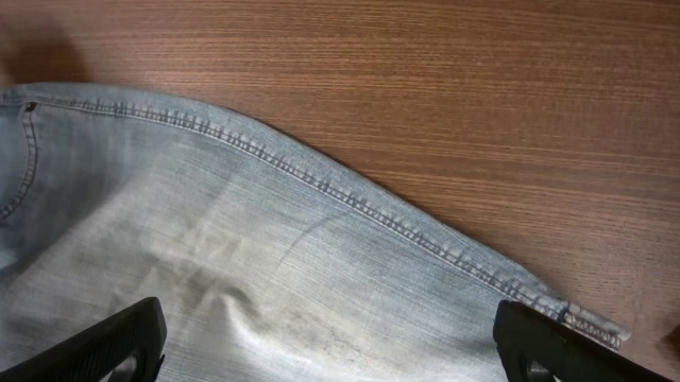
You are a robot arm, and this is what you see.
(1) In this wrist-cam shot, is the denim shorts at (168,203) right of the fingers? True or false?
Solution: false
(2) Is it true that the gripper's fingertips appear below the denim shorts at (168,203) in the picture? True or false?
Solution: true
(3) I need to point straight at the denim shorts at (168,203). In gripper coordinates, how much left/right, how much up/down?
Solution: left 12.9 centimeters, down 4.7 centimeters
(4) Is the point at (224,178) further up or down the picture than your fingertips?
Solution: up
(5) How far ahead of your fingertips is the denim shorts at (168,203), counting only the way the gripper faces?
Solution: 16.1 centimeters
